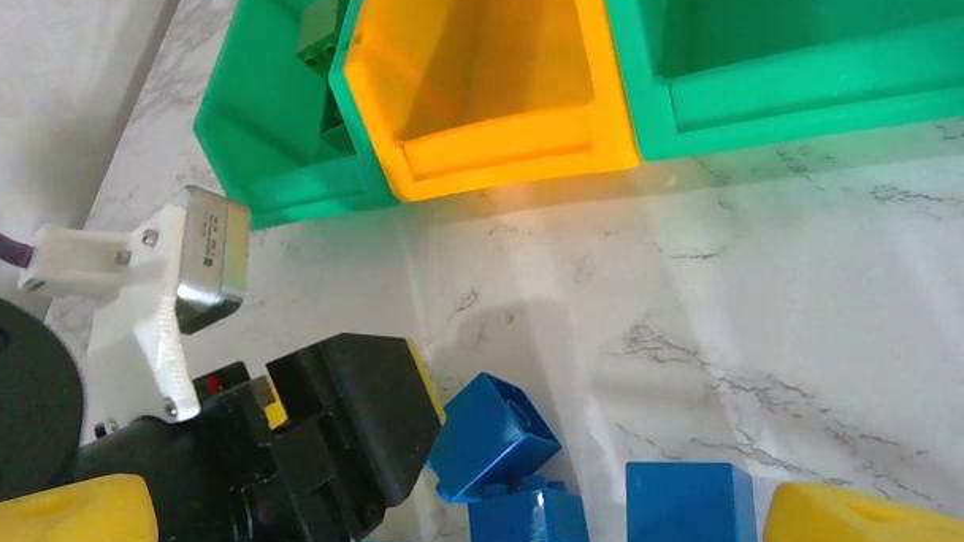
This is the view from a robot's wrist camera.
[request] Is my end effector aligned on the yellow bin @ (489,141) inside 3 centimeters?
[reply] Yes.
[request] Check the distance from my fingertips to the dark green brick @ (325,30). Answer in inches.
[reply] Approx. 12 inches.
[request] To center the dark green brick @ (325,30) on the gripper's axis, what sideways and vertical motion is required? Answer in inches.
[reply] Left 3 inches, up 2 inches.
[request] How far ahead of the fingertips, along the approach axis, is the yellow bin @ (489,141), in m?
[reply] Approx. 0.20 meters.
